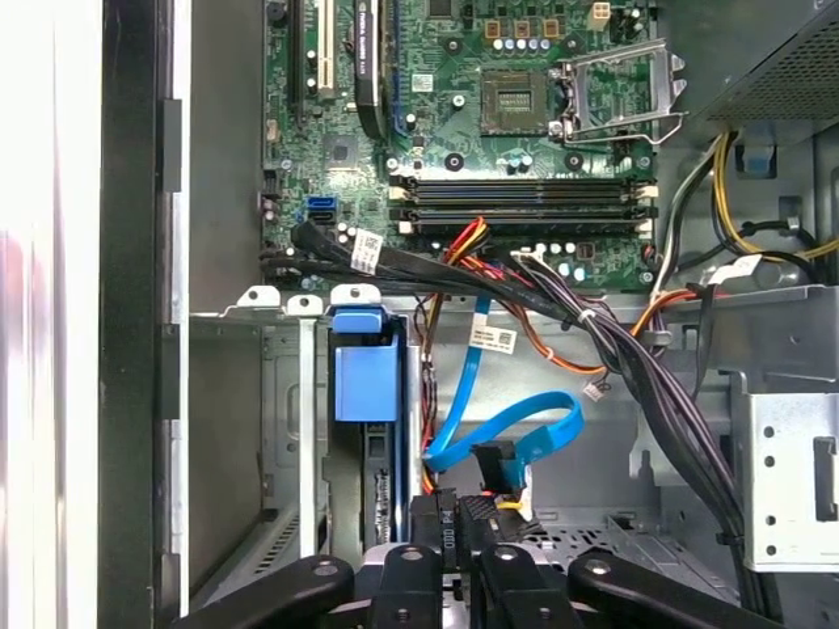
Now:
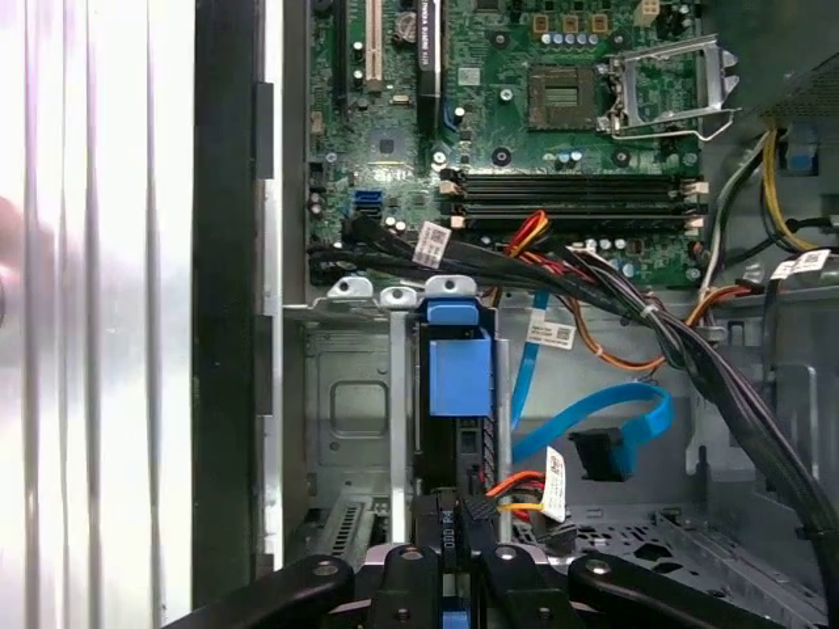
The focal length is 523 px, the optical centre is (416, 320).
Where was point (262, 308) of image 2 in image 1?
[170, 316]
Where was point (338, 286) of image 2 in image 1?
[248, 294]
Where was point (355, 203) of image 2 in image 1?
[309, 209]
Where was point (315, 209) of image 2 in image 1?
[268, 215]
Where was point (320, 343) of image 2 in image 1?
[277, 347]
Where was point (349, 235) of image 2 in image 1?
[296, 241]
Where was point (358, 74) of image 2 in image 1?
[311, 82]
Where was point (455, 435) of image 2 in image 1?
[363, 440]
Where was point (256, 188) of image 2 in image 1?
[163, 200]
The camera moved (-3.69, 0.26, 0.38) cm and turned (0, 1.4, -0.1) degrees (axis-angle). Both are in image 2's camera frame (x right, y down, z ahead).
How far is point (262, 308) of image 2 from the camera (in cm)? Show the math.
Match in image 1: (170, 316)
Lens distortion: small
Corrected for the turn = (170, 316) rotated by (0, -1.4, 0.1) degrees = (154, 316)
Parallax in x = 154 - 262 = -108 px
Pixels from centre = 154 - 416 = -262 px
Depth = (focal length * move right - pixels from centre * move ahead) / parallax = (523 * (-3.69) - (-262) * 0.38) / (-108) = (-1929.87 - (-99.56)) / (-108) = -1830.31 / (-108) = 16.9 cm
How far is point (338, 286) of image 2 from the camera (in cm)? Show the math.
Match in image 1: (248, 294)
Lens distortion: small
Corrected for the turn = (248, 294) rotated by (0, -1.4, 0.1) degrees = (234, 293)
Parallax in x = 234 - 338 = -104 px
Pixels from centre = 234 - 416 = -182 px
Depth = (focal length * move right - pixels from centre * move ahead) / parallax = (523 * (-3.69) - (-182) * 0.38) / (-104) = (-1929.87 - (-69.16)) / (-104) = -1860.71 / (-104) = 17.9 cm
